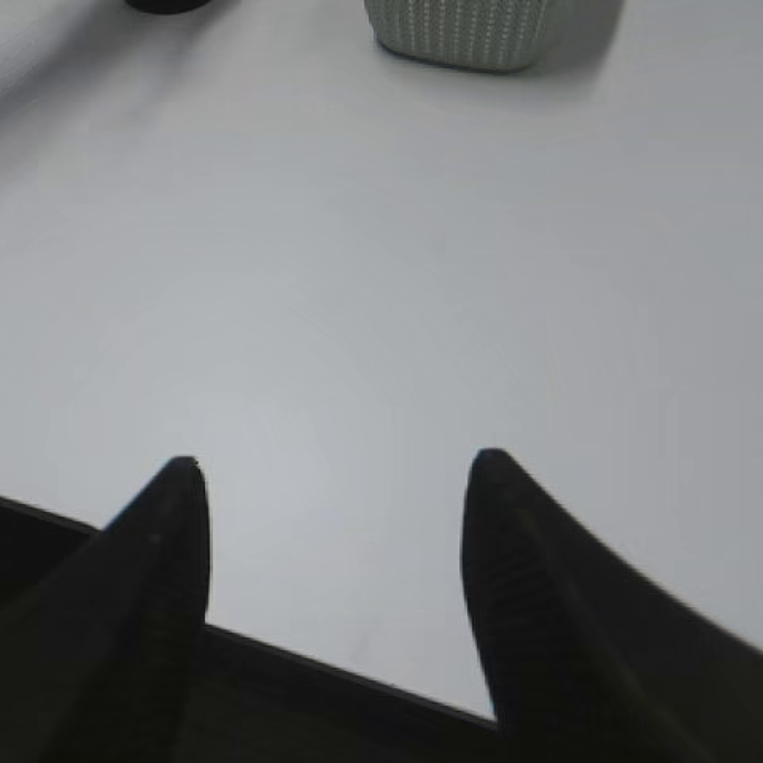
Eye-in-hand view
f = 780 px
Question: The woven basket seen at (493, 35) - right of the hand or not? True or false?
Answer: True

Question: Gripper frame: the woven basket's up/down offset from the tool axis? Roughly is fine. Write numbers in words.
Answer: Up: five centimetres

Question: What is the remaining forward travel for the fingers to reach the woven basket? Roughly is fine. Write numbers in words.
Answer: Forty-three centimetres

